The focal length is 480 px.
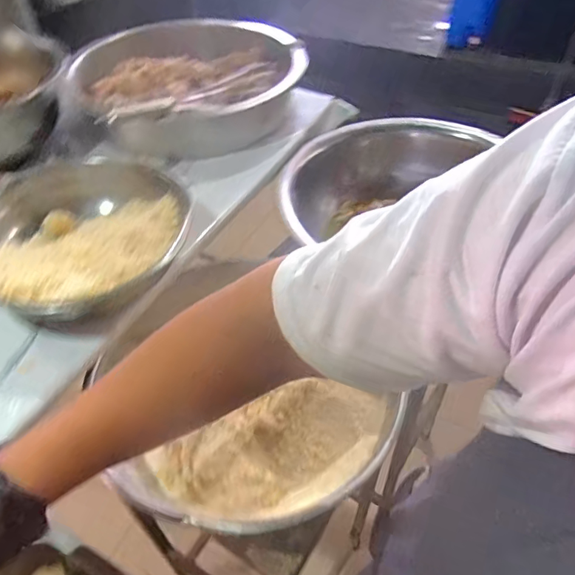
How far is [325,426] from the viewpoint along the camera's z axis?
48.5 cm

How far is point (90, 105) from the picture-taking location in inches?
27.40

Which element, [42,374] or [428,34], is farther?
[428,34]

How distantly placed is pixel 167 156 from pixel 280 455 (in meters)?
0.453

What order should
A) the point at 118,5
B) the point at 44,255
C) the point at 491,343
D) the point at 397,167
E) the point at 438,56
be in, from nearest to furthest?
the point at 491,343, the point at 44,255, the point at 397,167, the point at 118,5, the point at 438,56

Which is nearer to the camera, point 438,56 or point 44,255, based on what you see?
point 44,255

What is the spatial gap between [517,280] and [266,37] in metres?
0.773

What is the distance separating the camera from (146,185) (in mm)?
585

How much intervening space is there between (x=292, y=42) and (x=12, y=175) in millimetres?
482

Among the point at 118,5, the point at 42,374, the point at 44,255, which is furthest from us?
the point at 118,5

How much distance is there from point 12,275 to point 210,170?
320 millimetres

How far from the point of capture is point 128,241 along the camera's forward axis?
1.718 feet

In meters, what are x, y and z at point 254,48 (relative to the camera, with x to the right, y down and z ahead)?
(-0.059, -0.419, 0.841)

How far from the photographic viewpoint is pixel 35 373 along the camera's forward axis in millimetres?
456

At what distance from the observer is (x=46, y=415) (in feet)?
1.434

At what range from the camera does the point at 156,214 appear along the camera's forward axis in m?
0.544

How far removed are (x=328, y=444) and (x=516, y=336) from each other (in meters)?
0.325

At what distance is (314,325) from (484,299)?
110mm

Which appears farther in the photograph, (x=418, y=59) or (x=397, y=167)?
(x=418, y=59)

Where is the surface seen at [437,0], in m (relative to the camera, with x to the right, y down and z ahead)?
(0.728, -1.393, 2.321)

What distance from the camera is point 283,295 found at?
0.295 m

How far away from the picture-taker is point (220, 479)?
1.535 feet

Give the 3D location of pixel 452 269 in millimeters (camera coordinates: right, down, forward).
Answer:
(69, -7, 200)
